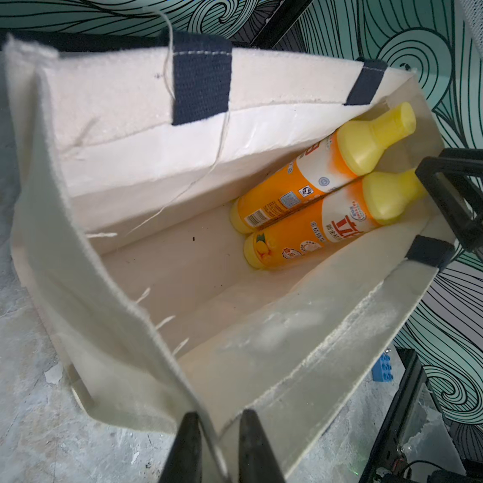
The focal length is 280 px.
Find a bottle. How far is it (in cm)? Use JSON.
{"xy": [345, 155], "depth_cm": 27.6}
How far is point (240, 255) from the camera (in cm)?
42.2
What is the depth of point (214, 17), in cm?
49.8
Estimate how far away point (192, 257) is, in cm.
37.9
